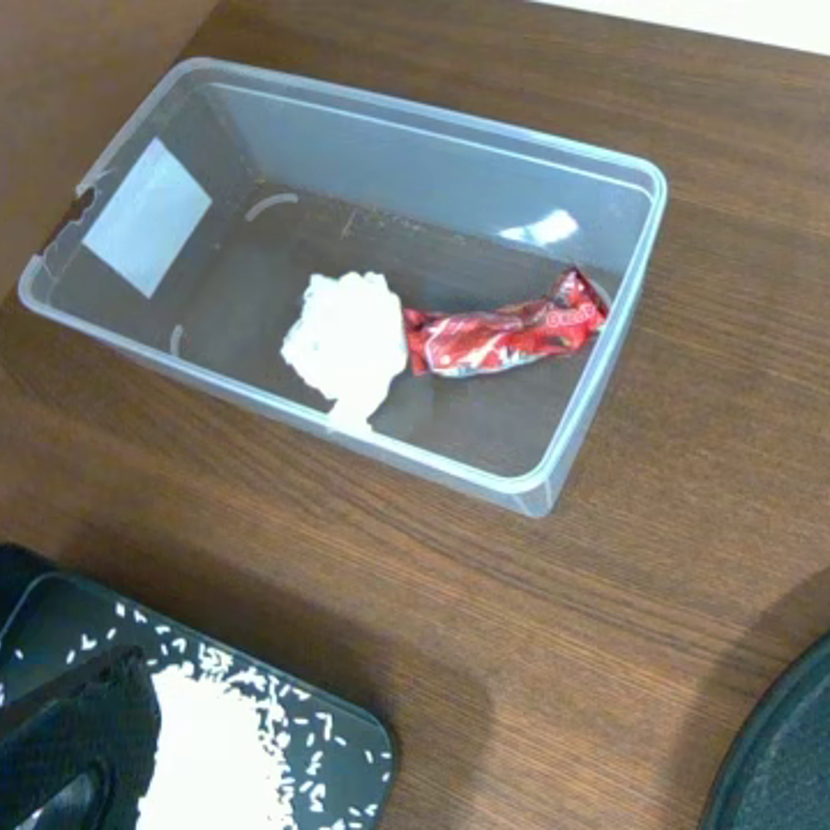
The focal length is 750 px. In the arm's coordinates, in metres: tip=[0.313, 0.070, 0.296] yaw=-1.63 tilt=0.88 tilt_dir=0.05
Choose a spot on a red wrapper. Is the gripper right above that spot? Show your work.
Red wrapper: pixel (464, 344)
Where the gripper would land: (605, 728)
Offset right in the image ≈ -0.072 m
Offset up in the image ≈ 0.205 m
Image right, in the arm's axes = (cos(yaw), sin(yaw)) = (cos(-1.63), sin(-1.63)) = (-0.059, -0.998)
Image up, in the arm's axes = (-sin(yaw), cos(yaw)) = (0.998, -0.059)
Move = offset right * image right + offset up * image up = -0.072 * (-0.059, -0.998) + 0.205 * (0.998, -0.059) = (0.209, 0.060) m
Goal = tip + move = (0.313, 0.070) + (0.209, 0.060) = (0.522, 0.130) m
Length of the move = sqrt(0.209^2 + 0.060^2) = 0.217 m
Lined up (within 0.02 m)? 0.217 >= 0.02, so no
